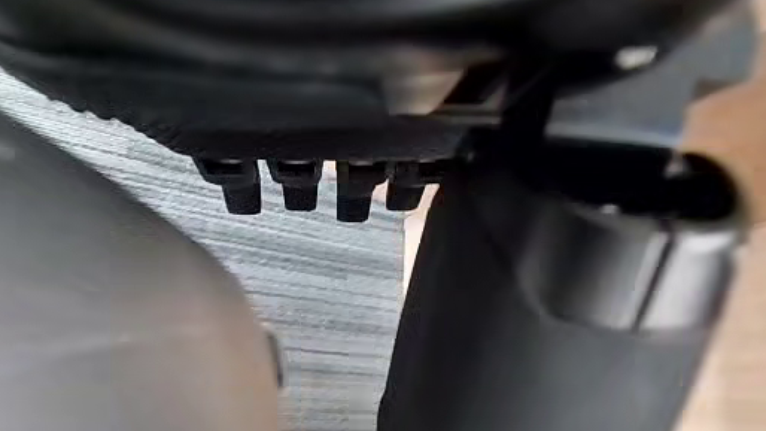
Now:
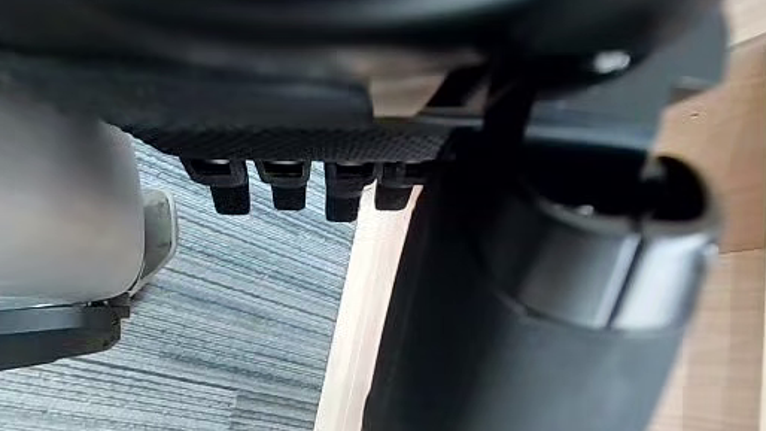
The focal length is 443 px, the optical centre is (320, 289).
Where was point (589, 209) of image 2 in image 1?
on the gripper
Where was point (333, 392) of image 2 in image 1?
out of view
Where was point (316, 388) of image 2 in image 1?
out of view
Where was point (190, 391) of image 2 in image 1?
out of view
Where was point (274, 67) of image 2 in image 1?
on the gripper
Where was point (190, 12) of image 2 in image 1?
on the gripper
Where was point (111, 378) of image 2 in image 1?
out of view
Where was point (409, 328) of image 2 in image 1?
on the gripper
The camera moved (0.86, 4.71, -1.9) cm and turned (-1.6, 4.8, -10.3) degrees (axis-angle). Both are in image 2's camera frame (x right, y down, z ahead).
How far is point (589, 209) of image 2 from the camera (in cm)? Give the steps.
Same point in image 1: it moves with the camera, so can't triangulate
Estimated depth ≈ 4.0 cm
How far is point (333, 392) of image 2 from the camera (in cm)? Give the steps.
Same point in image 1: out of view, so can't triangulate
Estimated depth ≈ 58.7 cm
